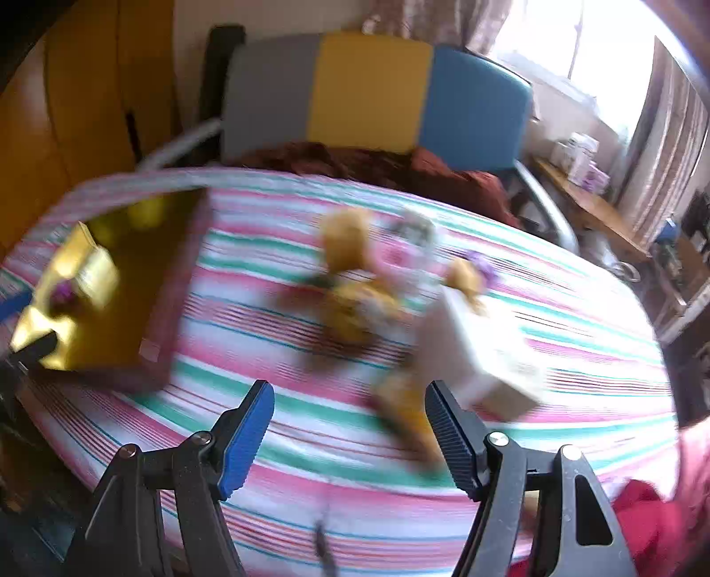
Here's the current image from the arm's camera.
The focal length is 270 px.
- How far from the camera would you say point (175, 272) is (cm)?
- roughly 22 cm
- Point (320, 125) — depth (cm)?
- roughly 79 cm
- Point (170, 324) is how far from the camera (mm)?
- roughly 208 mm
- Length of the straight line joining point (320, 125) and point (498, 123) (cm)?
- roughly 62 cm
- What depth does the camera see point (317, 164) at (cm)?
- roughly 62 cm
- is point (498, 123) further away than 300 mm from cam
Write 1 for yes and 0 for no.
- 1
